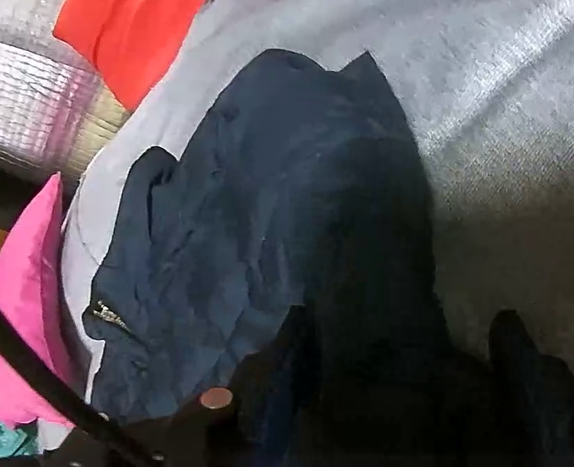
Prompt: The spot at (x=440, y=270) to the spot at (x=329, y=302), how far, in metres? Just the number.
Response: 0.041

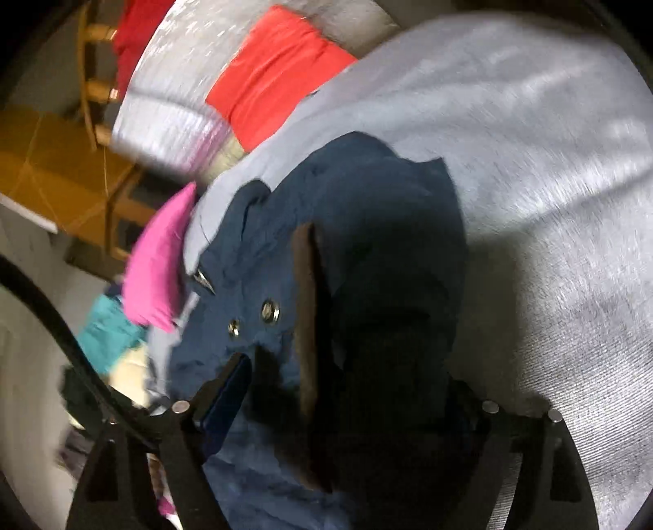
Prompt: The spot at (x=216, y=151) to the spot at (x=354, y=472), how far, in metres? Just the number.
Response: 1.024

